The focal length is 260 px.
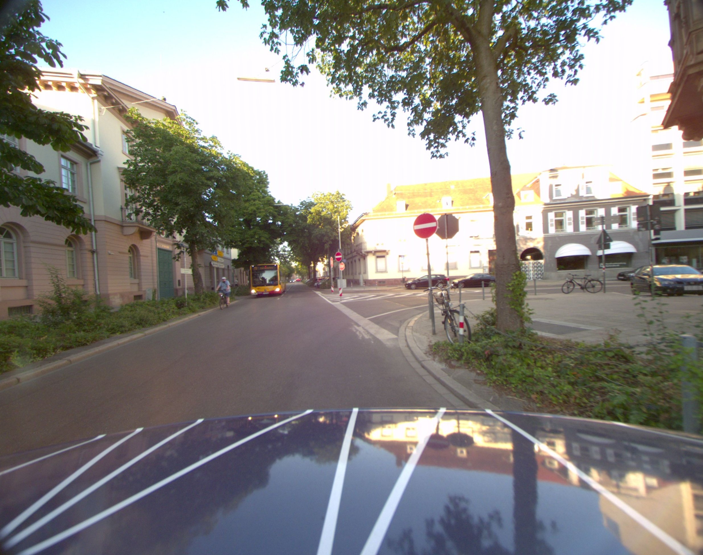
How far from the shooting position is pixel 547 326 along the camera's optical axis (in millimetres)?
6191

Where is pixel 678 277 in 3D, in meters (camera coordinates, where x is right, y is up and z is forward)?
(13.34, -0.01, 10.32)

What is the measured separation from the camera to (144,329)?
30.1 ft

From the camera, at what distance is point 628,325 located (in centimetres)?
570

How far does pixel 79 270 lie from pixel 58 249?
1.89 m

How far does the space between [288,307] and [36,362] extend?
955 centimetres

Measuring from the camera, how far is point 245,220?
32.3m

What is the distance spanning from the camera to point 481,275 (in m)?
25.3

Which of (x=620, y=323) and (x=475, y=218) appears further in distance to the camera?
(x=475, y=218)

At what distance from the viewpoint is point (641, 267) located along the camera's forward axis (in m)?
23.4

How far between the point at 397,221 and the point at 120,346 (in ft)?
91.1

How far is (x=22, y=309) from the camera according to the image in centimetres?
1145

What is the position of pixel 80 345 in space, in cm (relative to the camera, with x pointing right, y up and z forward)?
(-684, -171, 662)

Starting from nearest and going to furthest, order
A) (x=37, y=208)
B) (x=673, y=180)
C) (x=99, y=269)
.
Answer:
(x=37, y=208), (x=99, y=269), (x=673, y=180)

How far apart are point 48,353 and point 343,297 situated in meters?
14.7

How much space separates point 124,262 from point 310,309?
45.1ft

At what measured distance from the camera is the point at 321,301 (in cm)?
1679

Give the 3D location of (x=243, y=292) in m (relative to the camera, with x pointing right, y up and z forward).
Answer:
(-11.54, -1.62, 27.83)

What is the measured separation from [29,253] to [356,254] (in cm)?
3021

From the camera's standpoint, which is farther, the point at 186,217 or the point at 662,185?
the point at 662,185

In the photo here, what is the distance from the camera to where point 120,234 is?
16986 mm

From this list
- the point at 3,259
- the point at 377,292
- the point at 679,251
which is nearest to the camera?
the point at 3,259
